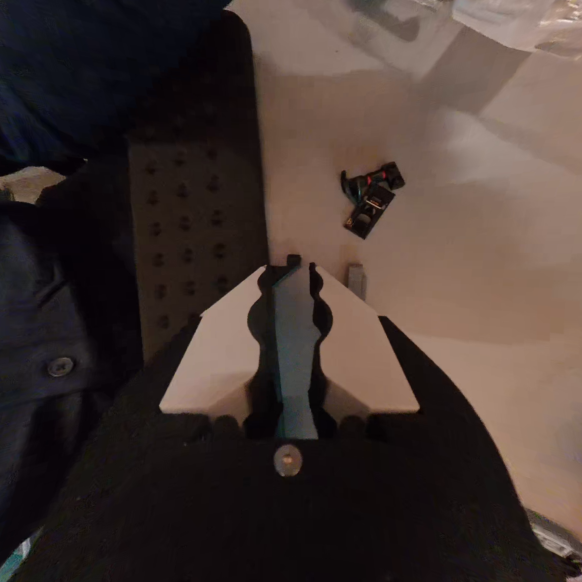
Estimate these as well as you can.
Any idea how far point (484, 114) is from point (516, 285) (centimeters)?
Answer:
About 10.0 centimeters, straight-line.
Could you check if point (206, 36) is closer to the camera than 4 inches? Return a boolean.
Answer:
False
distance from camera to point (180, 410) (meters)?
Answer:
About 0.062 meters from the camera.
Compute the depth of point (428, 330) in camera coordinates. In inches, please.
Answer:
5.8 inches from the camera.
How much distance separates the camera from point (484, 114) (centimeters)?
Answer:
Roughly 14.0 centimeters from the viewpoint.
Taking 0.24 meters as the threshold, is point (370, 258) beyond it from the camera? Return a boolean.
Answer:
False
